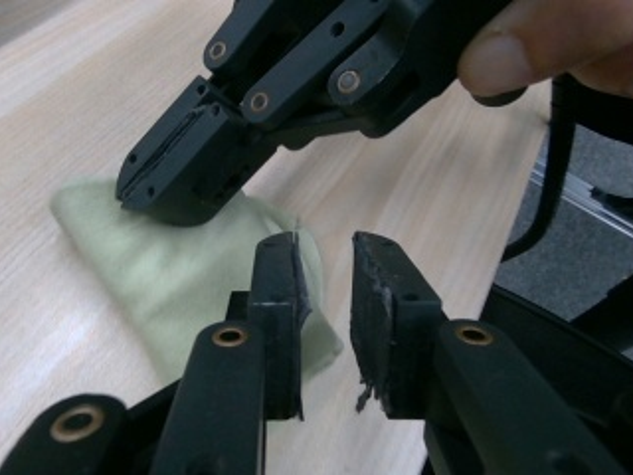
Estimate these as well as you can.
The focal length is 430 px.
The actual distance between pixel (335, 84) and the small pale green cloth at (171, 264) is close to 69 millimetres.
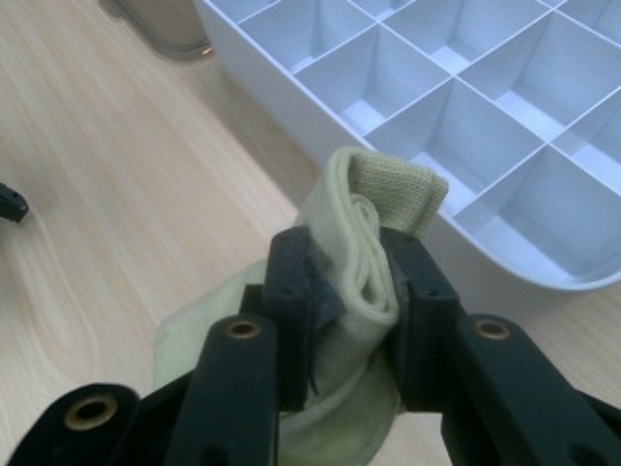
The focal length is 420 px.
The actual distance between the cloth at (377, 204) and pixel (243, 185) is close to 186 millimetres.
